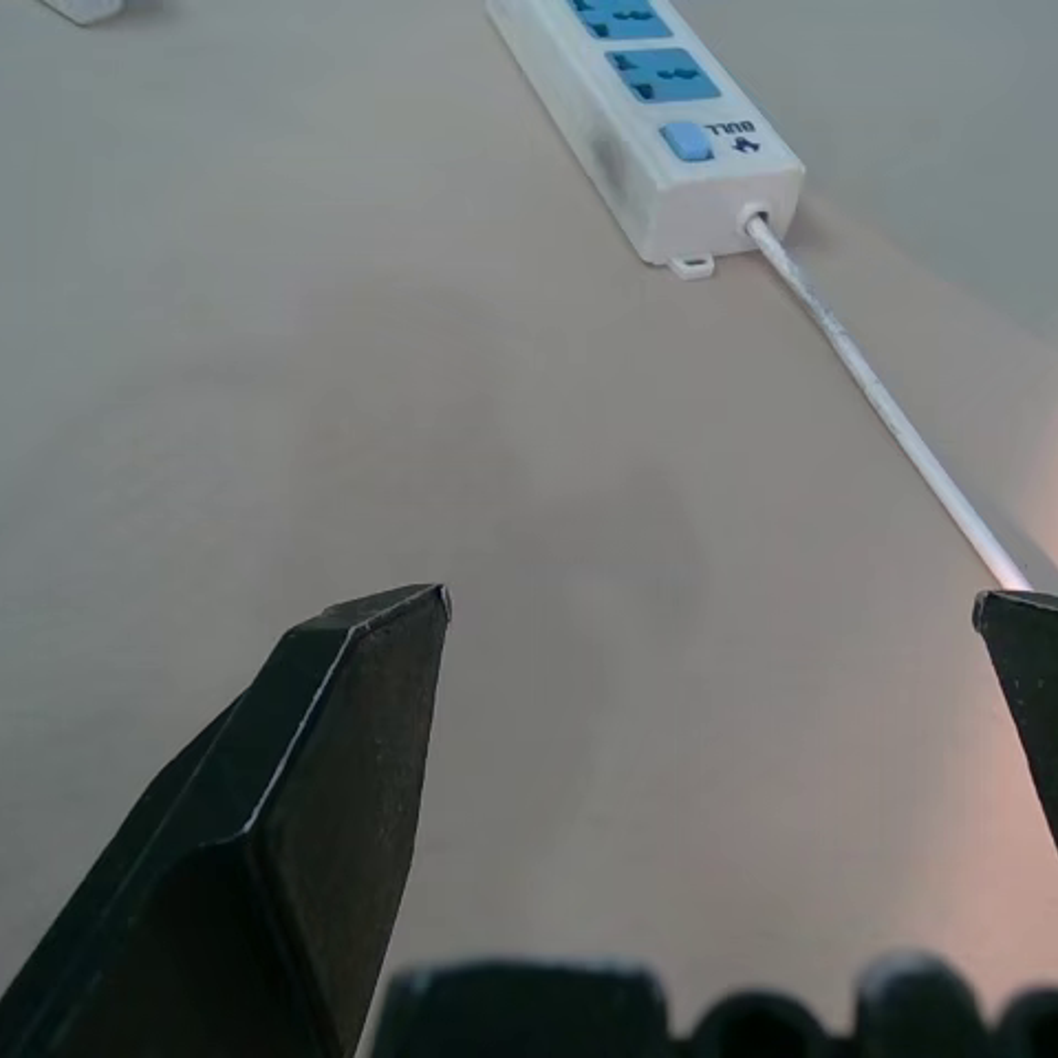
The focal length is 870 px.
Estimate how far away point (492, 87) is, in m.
0.36
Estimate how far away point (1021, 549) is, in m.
0.28
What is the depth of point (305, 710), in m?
0.07
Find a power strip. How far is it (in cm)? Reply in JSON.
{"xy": [673, 144], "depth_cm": 28.8}
